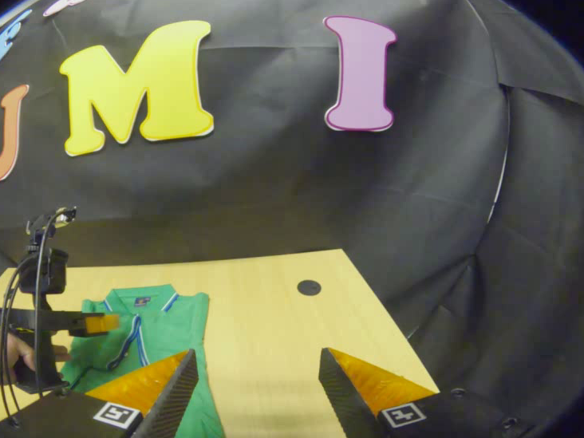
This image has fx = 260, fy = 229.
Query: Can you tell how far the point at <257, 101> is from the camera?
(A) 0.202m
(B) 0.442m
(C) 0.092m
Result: (B) 0.442m
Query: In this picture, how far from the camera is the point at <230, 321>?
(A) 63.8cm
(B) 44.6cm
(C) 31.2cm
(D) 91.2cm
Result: (B) 44.6cm
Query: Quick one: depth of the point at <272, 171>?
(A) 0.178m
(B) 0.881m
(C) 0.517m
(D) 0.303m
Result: (C) 0.517m
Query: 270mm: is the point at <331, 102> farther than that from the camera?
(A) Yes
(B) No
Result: (A) Yes
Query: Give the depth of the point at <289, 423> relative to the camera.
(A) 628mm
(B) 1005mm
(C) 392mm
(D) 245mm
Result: (D) 245mm
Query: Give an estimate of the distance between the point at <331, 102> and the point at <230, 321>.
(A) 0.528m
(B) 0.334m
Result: (A) 0.528m
